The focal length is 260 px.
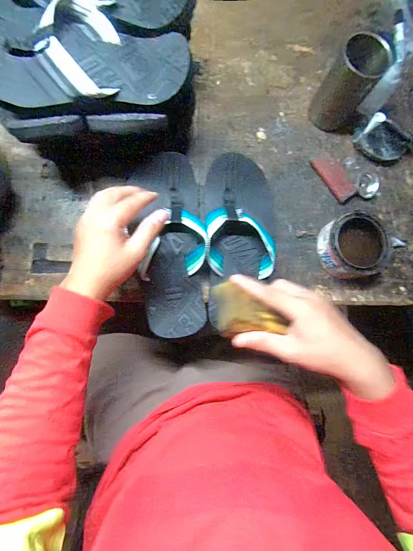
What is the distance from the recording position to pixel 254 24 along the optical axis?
1.710ft

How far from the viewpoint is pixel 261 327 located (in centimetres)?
28.1

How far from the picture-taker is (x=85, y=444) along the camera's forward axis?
0.345 meters

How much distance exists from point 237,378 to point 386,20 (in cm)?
77.2

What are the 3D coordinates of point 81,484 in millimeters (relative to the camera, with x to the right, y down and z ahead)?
(-165, 277, 323)

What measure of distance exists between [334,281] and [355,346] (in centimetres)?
19.3

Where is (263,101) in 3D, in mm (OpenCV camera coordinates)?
(106, -322, 495)

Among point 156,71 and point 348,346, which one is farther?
point 156,71

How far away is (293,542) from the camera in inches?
7.96

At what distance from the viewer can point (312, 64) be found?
1.745ft

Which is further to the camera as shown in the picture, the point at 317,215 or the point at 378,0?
the point at 378,0

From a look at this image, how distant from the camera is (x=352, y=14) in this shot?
552 mm

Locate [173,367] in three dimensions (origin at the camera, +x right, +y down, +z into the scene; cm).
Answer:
(-5.8, 16.4, 44.1)

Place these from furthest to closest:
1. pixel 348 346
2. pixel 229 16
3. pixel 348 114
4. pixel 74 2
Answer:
pixel 229 16 > pixel 348 114 > pixel 74 2 > pixel 348 346

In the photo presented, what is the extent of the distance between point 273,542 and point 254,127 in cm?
56.9

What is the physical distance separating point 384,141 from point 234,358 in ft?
1.580

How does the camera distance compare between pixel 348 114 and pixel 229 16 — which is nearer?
pixel 348 114

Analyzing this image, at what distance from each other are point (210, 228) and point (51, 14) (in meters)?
0.311

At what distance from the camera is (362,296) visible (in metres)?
0.436

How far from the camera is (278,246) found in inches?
17.46

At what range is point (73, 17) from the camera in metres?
0.327

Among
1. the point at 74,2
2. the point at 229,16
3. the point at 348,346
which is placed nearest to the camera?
the point at 348,346

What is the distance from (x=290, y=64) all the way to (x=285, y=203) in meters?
0.287
